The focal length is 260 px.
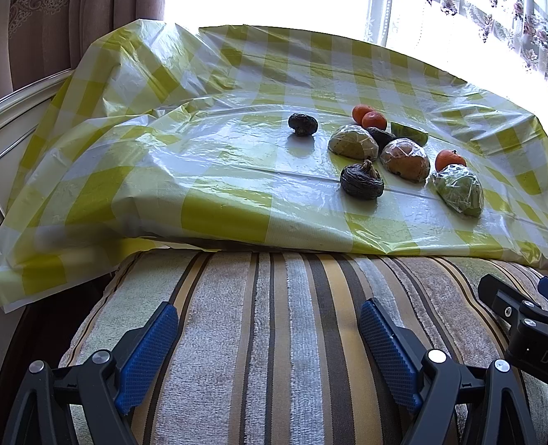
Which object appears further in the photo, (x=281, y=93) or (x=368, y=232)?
(x=281, y=93)

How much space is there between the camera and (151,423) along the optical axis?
6.5 centimetres

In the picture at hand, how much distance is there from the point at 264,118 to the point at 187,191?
237mm

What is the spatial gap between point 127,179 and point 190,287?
0.102 meters

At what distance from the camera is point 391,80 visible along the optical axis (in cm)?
55.7

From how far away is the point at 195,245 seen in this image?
171 mm

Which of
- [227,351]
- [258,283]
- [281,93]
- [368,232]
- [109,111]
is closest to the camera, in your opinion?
[227,351]

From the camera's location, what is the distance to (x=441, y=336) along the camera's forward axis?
0.101 m

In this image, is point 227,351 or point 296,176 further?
point 296,176

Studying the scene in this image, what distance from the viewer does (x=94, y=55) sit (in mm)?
253

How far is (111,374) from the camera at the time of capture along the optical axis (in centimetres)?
5.9

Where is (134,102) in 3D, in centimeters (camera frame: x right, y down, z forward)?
(-21.7, -19.2, 32.8)

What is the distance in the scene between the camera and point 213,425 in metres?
0.070

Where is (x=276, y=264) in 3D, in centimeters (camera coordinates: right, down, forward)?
(0.1, 2.5, 15.1)

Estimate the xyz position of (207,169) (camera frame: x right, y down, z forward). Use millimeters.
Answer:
(-56, -45, 209)

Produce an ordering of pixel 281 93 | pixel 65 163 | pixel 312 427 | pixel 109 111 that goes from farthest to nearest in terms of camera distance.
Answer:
1. pixel 281 93
2. pixel 109 111
3. pixel 65 163
4. pixel 312 427

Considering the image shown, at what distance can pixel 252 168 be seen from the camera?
0.230 metres

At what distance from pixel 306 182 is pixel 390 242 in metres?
0.090

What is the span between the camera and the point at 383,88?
0.543 metres

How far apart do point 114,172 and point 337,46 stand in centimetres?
65.0

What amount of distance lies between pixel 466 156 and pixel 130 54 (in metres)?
0.610

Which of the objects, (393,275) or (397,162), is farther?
(397,162)

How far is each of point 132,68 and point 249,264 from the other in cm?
36.8
